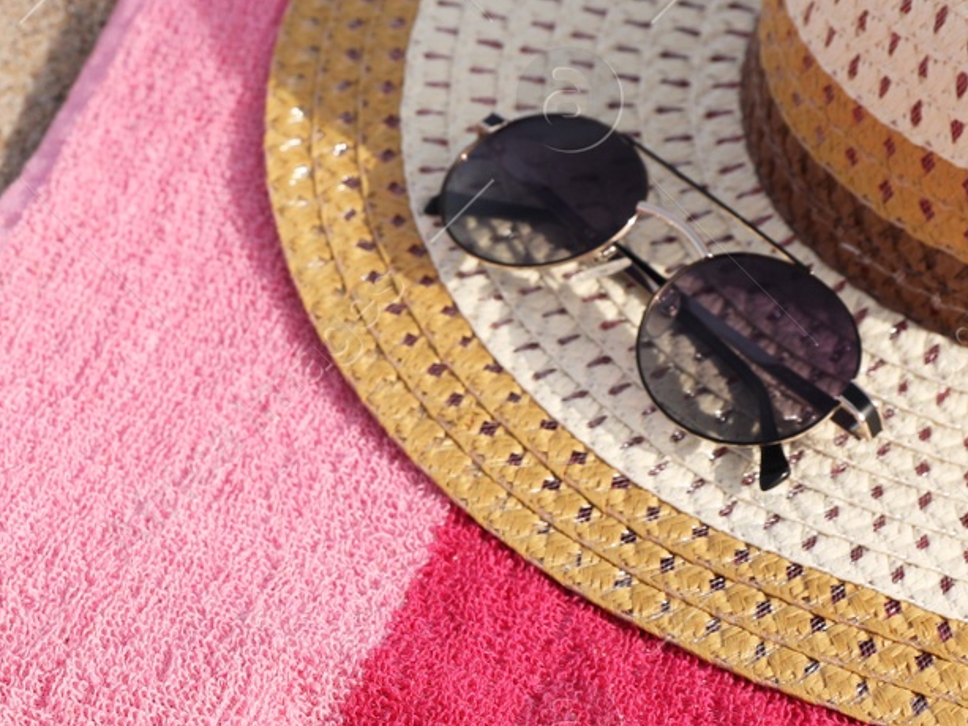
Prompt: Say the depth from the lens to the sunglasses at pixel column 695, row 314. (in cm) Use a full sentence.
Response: The sunglasses at pixel column 695, row 314 appears at a camera distance of 57.2 cm.

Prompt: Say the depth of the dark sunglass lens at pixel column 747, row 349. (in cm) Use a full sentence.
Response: The dark sunglass lens at pixel column 747, row 349 appears at a camera distance of 56.4 cm.

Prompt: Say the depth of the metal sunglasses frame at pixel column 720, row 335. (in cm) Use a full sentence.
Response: The metal sunglasses frame at pixel column 720, row 335 appears at a camera distance of 56.8 cm.

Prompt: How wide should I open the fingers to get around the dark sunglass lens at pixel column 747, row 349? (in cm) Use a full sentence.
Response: From the image, the width of the dark sunglass lens at pixel column 747, row 349 is estimated at 5.5 cm.

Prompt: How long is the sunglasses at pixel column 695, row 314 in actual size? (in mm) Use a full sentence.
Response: The length of the sunglasses at pixel column 695, row 314 is about 126 mm.

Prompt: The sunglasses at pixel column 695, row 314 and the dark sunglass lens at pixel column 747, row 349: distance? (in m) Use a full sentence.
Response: Measured point to point, the sunglasses at pixel column 695, row 314 and the dark sunglass lens at pixel column 747, row 349 are 0.017 m apart.

